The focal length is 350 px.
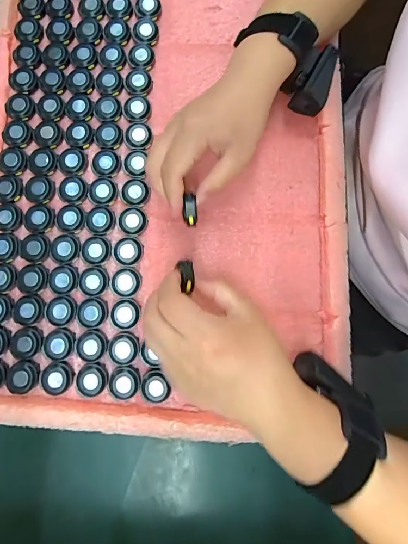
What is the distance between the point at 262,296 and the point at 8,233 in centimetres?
26.4

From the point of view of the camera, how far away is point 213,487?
0.391 meters

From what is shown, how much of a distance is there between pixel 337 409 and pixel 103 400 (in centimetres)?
20.9

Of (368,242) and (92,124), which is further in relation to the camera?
(368,242)

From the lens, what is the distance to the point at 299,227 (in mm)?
370

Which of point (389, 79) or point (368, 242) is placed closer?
point (389, 79)

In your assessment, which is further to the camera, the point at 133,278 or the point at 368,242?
the point at 368,242

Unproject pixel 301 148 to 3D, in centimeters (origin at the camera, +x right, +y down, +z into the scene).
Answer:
(10.2, -13.8, 37.0)

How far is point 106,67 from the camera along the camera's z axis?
34.6 cm

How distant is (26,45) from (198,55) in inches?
7.58

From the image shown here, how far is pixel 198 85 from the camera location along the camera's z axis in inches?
14.14

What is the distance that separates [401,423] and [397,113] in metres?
1.132

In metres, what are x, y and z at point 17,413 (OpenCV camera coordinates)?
(-0.177, 0.123, 0.351)

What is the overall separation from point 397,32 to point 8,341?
0.445 meters

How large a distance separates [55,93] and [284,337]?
0.348 metres

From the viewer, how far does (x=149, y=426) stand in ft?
1.169

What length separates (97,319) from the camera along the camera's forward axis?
35.3cm

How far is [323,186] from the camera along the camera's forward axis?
0.364 meters

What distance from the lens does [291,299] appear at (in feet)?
1.223

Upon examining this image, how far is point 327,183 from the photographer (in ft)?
1.166

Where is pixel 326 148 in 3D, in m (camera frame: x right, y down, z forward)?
(0.123, -0.132, 0.355)
